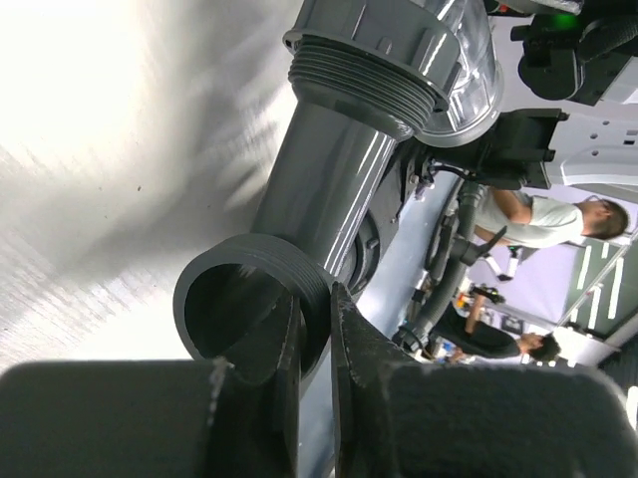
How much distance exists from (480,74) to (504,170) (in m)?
0.305

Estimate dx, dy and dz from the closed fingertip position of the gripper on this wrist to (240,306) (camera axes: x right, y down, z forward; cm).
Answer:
(-3.1, 0.7, 0.8)

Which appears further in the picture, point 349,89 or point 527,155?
point 527,155

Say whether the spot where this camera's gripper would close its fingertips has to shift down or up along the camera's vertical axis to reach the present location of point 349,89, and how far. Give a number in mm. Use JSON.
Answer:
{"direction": "up", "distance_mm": 71}

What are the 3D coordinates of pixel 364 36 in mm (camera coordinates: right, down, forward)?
(14, -68, 127)

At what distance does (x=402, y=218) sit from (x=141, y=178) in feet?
1.395

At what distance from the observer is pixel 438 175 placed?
64.6cm

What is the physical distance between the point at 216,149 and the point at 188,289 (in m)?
0.069

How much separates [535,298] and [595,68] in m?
3.729

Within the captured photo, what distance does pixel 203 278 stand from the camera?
0.140m

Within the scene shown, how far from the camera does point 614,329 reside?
3287 mm

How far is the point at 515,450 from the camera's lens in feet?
0.096

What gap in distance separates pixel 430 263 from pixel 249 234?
2.606ft

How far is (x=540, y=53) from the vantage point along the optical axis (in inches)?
10.37

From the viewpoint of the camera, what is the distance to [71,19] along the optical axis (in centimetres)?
10.5

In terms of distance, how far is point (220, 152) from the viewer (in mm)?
176

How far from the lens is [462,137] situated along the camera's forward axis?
0.214 metres

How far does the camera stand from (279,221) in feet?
0.477

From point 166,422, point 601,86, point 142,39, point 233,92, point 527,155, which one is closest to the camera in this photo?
point 166,422

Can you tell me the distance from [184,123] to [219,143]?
0.076 feet

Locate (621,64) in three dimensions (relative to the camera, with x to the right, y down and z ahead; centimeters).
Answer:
(19.7, -11.9, 25.5)

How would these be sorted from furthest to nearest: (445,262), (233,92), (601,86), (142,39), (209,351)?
(445,262) → (601,86) → (233,92) → (209,351) → (142,39)

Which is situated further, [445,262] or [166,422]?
[445,262]

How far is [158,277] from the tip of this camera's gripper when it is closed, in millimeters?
72

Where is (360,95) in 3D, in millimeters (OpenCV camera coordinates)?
(13, -51, 133)

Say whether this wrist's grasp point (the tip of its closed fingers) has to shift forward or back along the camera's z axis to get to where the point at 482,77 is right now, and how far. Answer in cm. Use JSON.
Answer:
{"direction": "forward", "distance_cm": 2.7}
